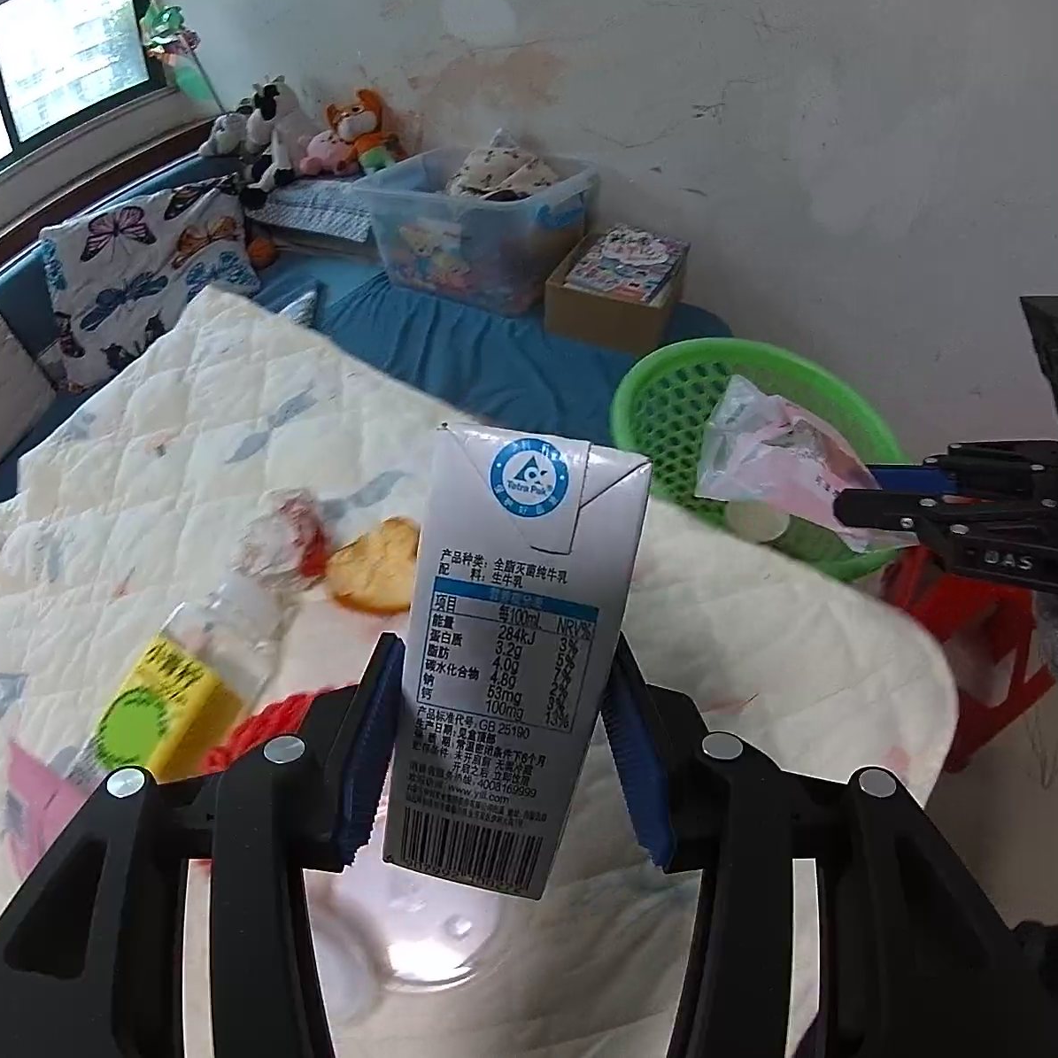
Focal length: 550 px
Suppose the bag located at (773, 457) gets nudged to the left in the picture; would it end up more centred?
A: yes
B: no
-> A
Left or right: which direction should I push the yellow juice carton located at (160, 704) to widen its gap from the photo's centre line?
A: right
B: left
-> B
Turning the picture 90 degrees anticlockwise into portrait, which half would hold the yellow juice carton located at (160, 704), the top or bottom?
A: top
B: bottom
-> B
